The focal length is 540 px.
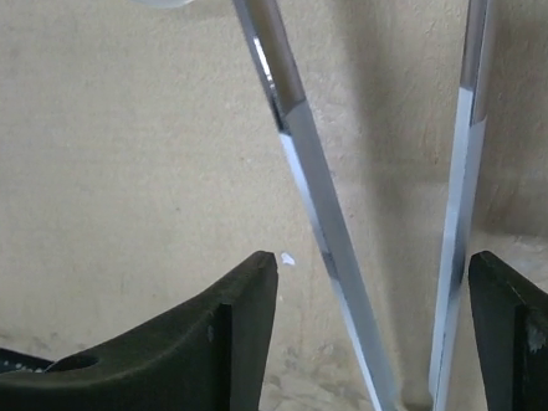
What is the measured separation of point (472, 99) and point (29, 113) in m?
0.17

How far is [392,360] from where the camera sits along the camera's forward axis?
0.20 meters

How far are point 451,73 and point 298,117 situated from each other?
0.04 meters

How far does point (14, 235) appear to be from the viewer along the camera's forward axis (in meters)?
0.28

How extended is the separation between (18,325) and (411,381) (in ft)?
0.77

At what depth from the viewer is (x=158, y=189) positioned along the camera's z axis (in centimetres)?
21.2

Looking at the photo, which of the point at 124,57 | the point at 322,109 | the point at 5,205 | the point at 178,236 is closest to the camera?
the point at 322,109

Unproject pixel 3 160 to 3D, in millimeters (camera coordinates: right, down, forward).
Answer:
(-111, -19, 249)

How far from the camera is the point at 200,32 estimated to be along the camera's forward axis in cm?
16.6

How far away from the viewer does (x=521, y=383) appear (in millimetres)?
89

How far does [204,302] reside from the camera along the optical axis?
0.11m

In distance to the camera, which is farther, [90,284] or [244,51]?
[90,284]

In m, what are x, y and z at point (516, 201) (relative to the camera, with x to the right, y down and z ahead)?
(0.068, -0.001, 0.142)

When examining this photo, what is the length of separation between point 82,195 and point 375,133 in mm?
135

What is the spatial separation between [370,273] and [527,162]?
0.227 feet

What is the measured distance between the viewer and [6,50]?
0.691 feet

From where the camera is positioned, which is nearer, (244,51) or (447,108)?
(447,108)

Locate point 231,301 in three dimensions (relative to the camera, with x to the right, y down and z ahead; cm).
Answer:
(-0.8, 1.9, 10.8)

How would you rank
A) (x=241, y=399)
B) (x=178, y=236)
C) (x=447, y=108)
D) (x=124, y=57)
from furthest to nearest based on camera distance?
(x=178, y=236) > (x=124, y=57) > (x=447, y=108) > (x=241, y=399)

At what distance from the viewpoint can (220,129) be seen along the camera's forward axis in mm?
182

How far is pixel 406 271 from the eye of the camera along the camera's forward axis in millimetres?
175

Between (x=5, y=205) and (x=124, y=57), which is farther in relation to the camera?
(x=5, y=205)

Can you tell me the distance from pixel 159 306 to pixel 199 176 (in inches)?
3.25
